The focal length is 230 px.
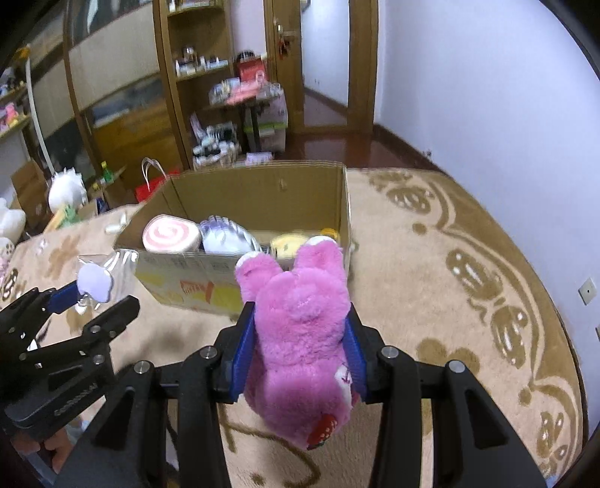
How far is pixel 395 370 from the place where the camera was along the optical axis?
0.063 meters

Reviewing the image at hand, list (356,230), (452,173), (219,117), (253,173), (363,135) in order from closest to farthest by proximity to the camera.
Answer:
(253,173), (356,230), (452,173), (219,117), (363,135)

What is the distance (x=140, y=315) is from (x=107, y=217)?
357mm

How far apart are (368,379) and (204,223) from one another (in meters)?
0.191

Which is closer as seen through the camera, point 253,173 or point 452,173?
point 253,173

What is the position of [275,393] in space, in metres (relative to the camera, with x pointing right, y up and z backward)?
(-0.010, -0.063, -0.087)

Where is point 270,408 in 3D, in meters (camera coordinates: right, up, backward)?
(-0.013, -0.072, -0.087)

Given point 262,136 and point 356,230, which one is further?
point 262,136

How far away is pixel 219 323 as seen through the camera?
246mm

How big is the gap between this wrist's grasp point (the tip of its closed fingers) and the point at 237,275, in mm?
42

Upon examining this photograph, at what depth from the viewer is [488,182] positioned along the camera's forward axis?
0.869 metres

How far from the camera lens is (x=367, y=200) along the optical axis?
0.376 m

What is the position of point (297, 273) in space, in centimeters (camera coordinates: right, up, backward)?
(0.0, -1.2, -11.1)

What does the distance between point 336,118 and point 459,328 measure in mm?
2091

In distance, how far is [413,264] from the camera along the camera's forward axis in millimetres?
276

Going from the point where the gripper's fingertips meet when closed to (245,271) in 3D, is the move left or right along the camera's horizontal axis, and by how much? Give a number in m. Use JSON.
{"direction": "left", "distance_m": 0.031}

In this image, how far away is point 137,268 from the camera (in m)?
0.206

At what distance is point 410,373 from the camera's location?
0.061m

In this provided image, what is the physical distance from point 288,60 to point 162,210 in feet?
5.731

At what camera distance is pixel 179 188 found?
293mm

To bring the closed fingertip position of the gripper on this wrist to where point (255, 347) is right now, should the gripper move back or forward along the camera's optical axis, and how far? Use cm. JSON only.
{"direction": "back", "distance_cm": 3.0}

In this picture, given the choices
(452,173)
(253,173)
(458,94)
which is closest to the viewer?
(253,173)

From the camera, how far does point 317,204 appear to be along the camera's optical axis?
0.293 metres

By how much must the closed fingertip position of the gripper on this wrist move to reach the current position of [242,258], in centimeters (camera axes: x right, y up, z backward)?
(-3.4, 3.1, -0.4)

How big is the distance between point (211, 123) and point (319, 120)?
0.983 metres

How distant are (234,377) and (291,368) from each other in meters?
0.032

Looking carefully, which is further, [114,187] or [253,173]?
[114,187]
